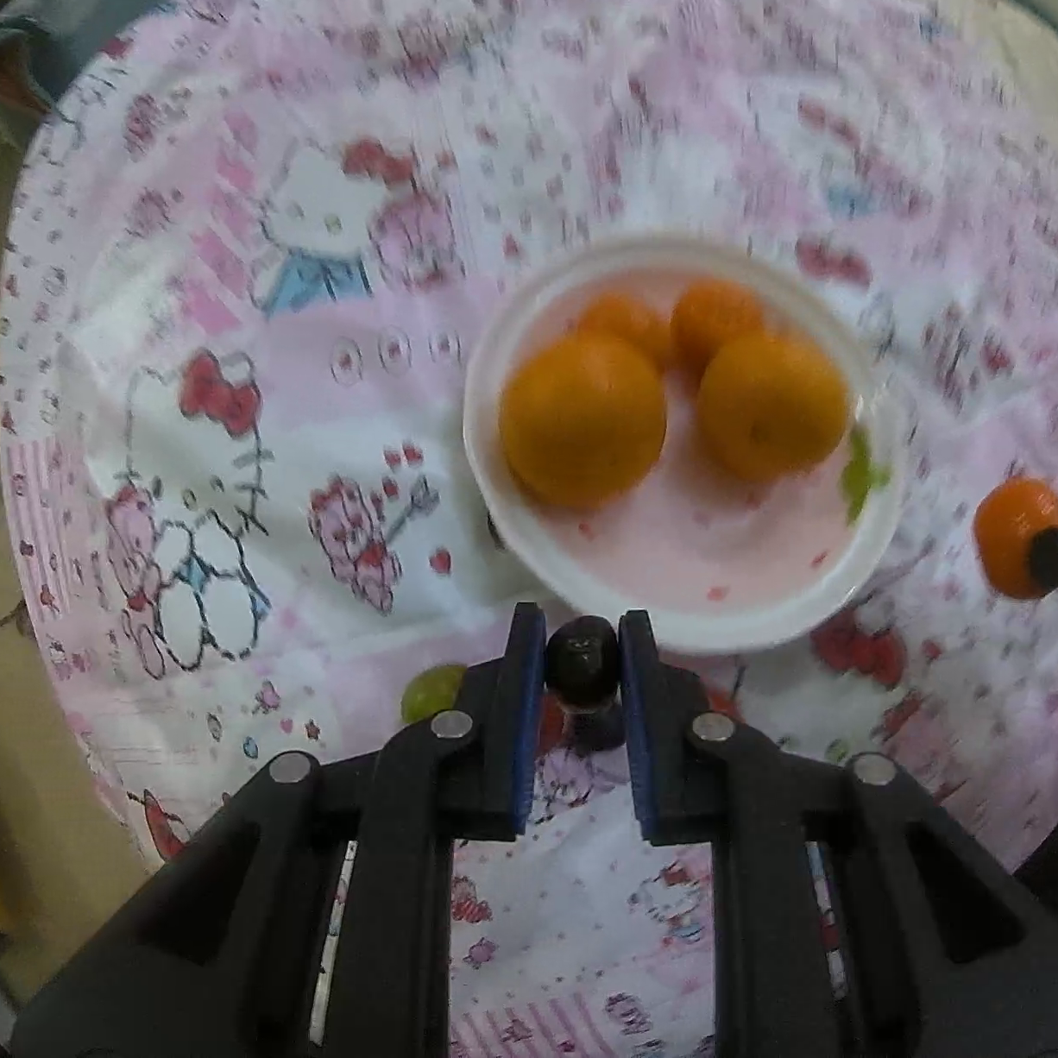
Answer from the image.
If I put my fingers on the left side of the medium orange near [770, 401], from the camera's view, are they between the medium orange near [770, 401] and the green grape near [429, 693]? -> Yes
If the arm swaps the places of the medium orange near [770, 401] and the green grape near [429, 693], which way does the medium orange near [770, 401] travel in the image, left or right? -> Left
In a largest-first ranking, would it be wrong to place the pale pink plate near [731, 564] ahead of the biggest orange near [582, 412]? -> No
Suppose the biggest orange near [582, 412] exactly fills one box and the pale pink plate near [731, 564] exactly fills another. Which box holds the biggest orange near [582, 412], the bigger box or the smaller box? -> The smaller box
Suppose the image is mirrored top-to-bottom; is the medium orange near [770, 401] then positioned higher in it than the green grape near [429, 693]? -> No
